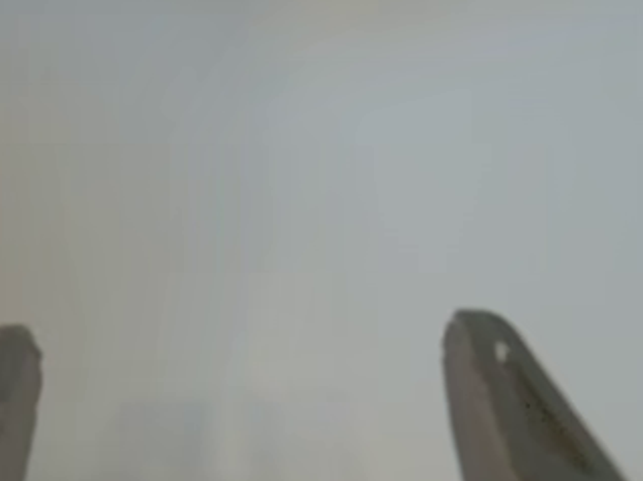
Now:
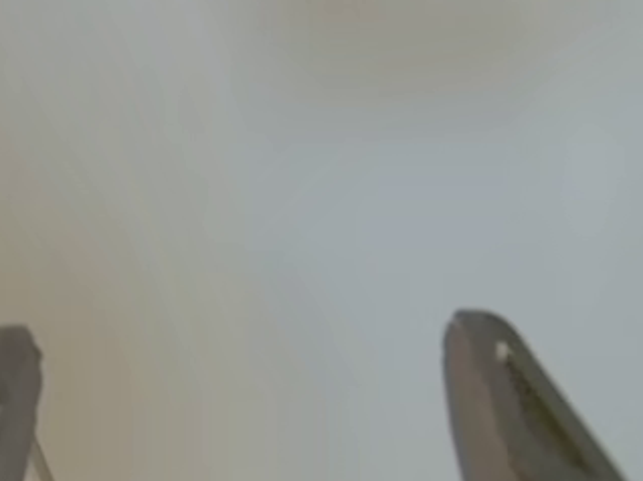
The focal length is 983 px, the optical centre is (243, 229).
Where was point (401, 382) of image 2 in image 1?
[371, 234]
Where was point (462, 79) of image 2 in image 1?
out of view
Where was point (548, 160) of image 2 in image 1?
out of view
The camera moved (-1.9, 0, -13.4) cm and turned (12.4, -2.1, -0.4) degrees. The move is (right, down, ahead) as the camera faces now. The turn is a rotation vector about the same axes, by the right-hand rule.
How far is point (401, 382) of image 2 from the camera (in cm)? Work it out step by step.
Same point in image 1: (371, 234)
Lens distortion: small
With the camera's turn undone = (371, 234) rotated by (-12.4, 2.1, 0.4) degrees = (411, 452)
Shift in y = 452 − 382 = 70 px
Pixels from centre = 452 − 229 = 223 px
Depth = (focal length × move down − pixels from centre × move ahead) ÷ shift = (983 × 0 − 223 × (-13.4)) ÷ 70 = (0 − (-2988.2)) ÷ 70 = 2988.2 ÷ 70 = 42.7 cm
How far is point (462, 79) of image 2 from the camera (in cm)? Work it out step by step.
Same point in image 1: out of view, so can't triangulate
Estimated depth ≈ 35.5 cm
